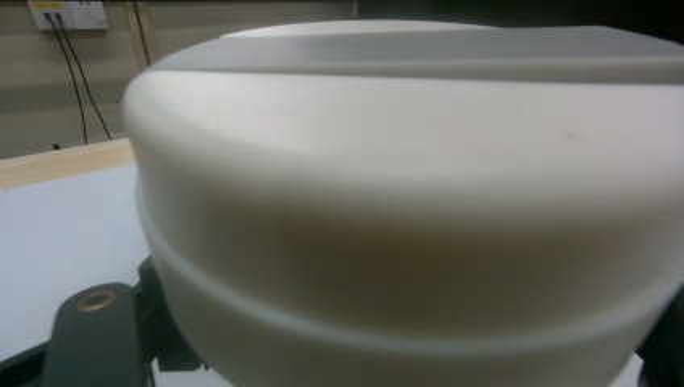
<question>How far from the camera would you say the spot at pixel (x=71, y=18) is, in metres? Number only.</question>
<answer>1.007</answer>
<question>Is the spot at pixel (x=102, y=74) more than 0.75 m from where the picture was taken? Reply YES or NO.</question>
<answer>YES</answer>
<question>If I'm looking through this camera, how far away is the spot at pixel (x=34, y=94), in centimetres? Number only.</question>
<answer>103.4</answer>
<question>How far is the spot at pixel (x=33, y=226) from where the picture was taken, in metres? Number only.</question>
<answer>0.213</answer>
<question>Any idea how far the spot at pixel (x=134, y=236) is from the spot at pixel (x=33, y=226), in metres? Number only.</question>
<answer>0.063</answer>
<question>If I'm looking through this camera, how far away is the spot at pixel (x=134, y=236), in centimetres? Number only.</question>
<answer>21.2</answer>
